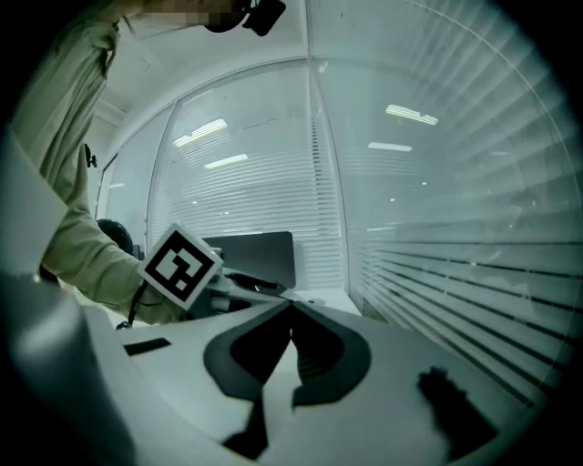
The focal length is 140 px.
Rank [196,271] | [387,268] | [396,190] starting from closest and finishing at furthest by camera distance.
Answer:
[196,271] → [396,190] → [387,268]

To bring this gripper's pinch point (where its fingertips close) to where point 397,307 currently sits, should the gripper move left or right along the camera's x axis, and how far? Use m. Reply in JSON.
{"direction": "right", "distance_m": 0.267}

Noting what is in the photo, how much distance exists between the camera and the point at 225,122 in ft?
2.227

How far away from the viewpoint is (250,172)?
25.22 inches

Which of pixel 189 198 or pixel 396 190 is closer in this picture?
pixel 396 190

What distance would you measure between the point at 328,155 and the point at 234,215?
540 millimetres

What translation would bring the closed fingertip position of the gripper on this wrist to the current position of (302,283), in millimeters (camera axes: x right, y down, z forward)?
(53, 179, 484)

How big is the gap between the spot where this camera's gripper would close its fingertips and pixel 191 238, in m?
0.099

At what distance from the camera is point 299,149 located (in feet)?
2.027

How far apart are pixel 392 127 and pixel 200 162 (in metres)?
0.920

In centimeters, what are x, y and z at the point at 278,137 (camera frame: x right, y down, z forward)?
(-7.4, -48.6, 63.2)

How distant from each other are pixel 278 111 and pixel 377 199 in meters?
0.746

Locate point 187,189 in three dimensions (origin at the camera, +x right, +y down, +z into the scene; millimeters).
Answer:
(-635, -252, 693)

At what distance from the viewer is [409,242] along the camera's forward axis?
8.91 inches

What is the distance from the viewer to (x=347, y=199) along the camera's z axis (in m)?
0.545

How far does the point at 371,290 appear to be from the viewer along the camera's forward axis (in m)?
0.408

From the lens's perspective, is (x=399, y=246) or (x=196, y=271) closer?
(x=196, y=271)

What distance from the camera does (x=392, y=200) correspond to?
0.891 feet

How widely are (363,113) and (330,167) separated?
1.011 feet

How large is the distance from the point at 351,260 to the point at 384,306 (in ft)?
0.772

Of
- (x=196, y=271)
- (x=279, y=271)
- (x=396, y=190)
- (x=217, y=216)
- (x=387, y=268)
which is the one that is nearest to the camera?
(x=196, y=271)

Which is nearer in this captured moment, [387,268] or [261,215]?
[387,268]

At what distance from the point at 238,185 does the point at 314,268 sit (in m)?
0.543

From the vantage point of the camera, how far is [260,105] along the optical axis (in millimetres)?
658

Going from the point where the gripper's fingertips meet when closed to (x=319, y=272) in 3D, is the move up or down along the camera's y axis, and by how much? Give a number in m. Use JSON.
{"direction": "down", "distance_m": 0.127}

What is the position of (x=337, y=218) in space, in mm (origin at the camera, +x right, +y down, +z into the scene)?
(196, -55, 582)

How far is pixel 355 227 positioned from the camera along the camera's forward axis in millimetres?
517
